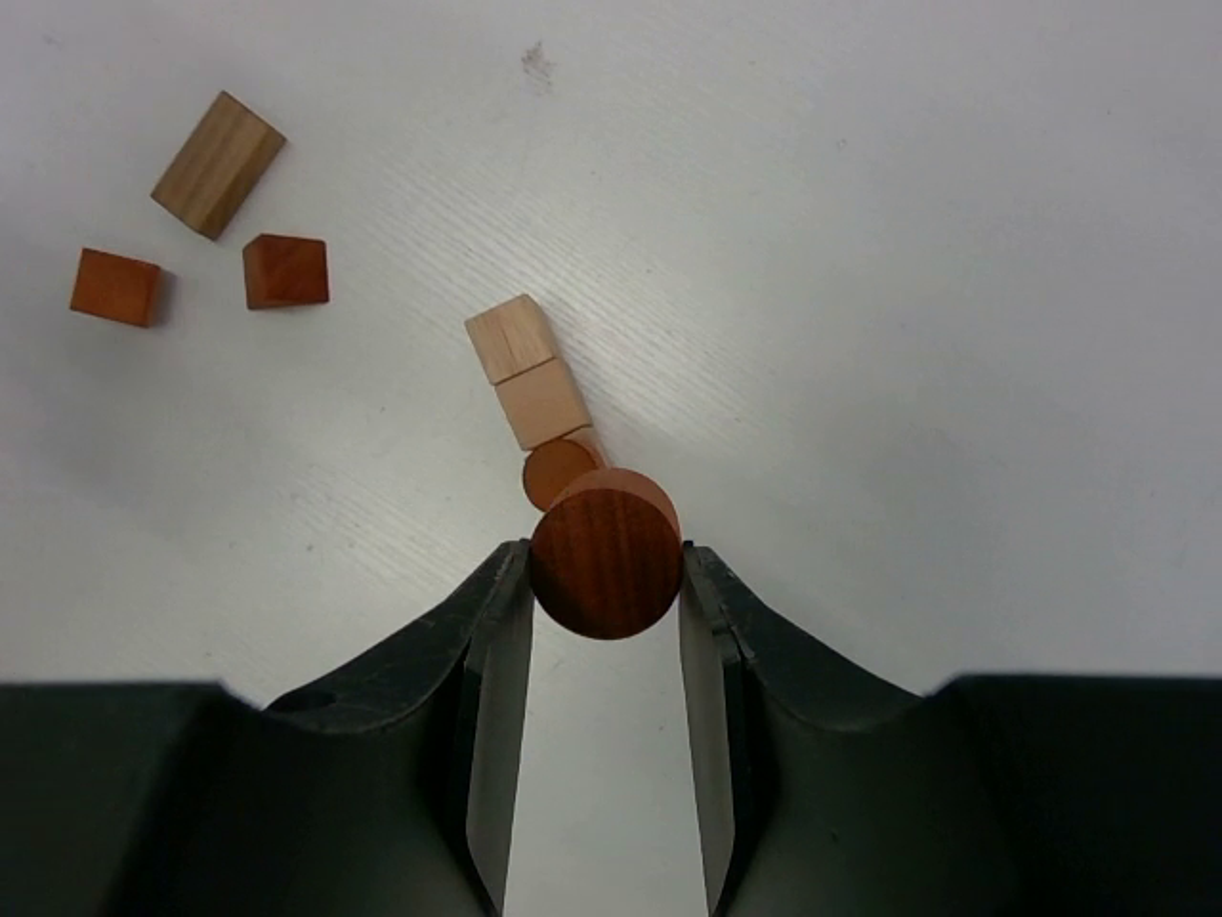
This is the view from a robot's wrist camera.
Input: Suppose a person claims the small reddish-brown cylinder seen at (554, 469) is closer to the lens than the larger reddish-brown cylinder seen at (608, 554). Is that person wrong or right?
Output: Wrong
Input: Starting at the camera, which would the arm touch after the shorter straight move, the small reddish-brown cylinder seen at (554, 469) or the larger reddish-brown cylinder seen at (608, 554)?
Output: The larger reddish-brown cylinder
